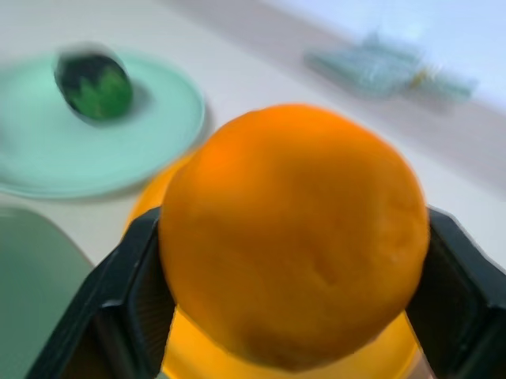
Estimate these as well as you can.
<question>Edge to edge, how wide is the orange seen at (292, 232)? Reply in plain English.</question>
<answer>A grasp on the orange seen at (292, 232) requires a jaw opening of about 0.057 m.</answer>
